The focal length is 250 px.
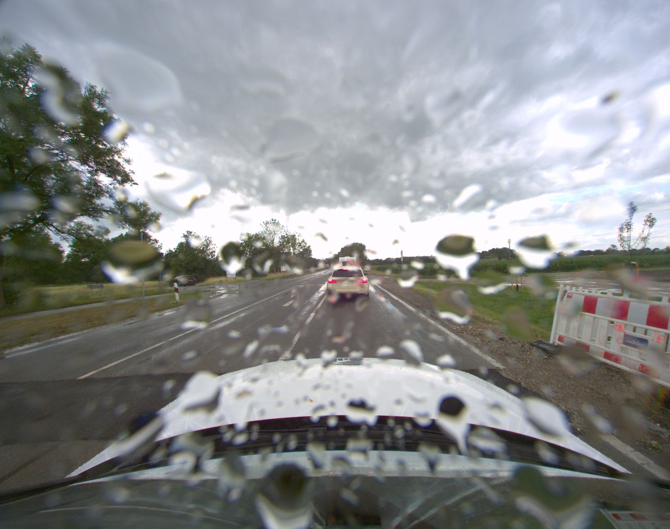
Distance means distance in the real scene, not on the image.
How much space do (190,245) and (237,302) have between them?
4954 cm

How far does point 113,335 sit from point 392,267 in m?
51.9

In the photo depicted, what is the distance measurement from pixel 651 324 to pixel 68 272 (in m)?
76.9

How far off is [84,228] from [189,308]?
14.2 metres

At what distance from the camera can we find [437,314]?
25.5 feet

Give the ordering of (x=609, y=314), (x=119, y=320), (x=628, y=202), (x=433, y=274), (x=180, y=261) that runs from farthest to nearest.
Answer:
1. (x=180, y=261)
2. (x=433, y=274)
3. (x=628, y=202)
4. (x=119, y=320)
5. (x=609, y=314)

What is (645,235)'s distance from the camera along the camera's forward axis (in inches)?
336

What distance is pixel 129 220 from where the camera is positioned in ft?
53.2

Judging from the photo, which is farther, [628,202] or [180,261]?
[180,261]

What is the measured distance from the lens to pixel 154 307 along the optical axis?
36.8 feet

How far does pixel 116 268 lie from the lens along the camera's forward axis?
5159cm

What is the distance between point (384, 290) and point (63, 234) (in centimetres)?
2167

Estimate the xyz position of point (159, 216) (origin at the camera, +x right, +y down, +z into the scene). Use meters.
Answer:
(-13.37, -3.38, 18.60)

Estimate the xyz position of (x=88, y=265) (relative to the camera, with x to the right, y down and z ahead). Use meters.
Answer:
(-51.68, 0.55, 51.48)

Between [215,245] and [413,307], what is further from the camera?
[215,245]

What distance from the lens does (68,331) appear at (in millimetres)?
6913

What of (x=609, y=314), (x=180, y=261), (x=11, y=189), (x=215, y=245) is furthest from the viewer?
(x=215, y=245)

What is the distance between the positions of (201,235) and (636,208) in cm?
6376

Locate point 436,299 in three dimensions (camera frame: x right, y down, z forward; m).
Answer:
(4.21, 1.58, 10.92)

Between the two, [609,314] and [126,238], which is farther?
[126,238]

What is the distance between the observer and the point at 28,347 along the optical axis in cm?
581

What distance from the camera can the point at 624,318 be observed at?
3.28 m

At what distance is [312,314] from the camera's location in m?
7.68
